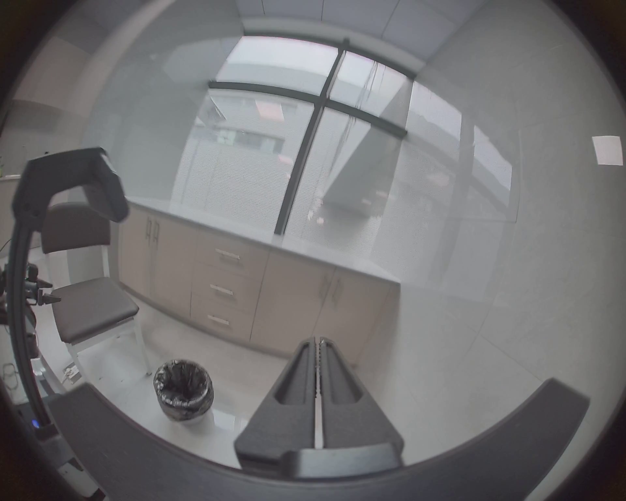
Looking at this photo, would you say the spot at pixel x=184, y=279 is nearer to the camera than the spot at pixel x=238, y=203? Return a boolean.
true
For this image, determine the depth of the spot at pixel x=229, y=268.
0.91 m
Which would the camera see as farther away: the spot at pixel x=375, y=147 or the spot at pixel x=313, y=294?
the spot at pixel x=375, y=147
